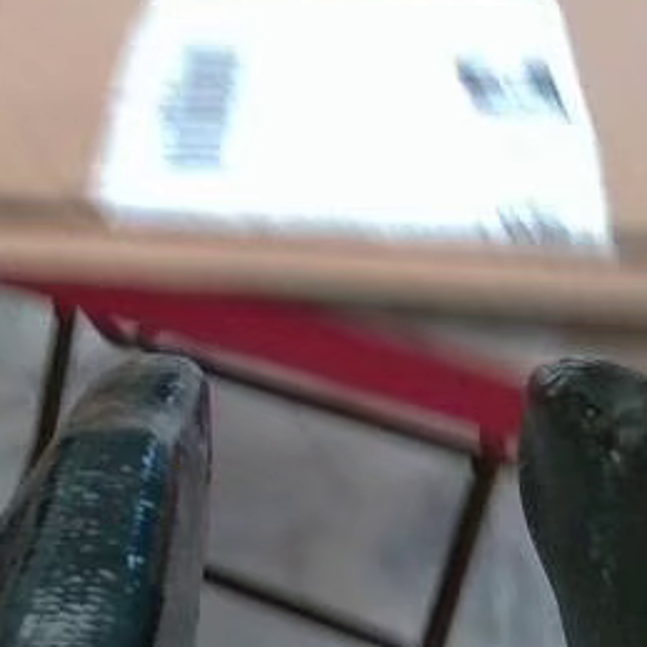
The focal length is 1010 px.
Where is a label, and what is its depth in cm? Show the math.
Location: (383, 106)
Edge pixels: (115, 83), (588, 115)
Apparent span = √((588 - 115)² + (115 - 83)²) = 474 px
Real span ≈ 10.6 cm
Distance from the camera = focal length · real span / apparent span = 1010 · 10.6 / 474 = 22.6 cm
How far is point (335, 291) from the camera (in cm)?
18.7
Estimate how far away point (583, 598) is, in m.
0.084
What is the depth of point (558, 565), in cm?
9.0
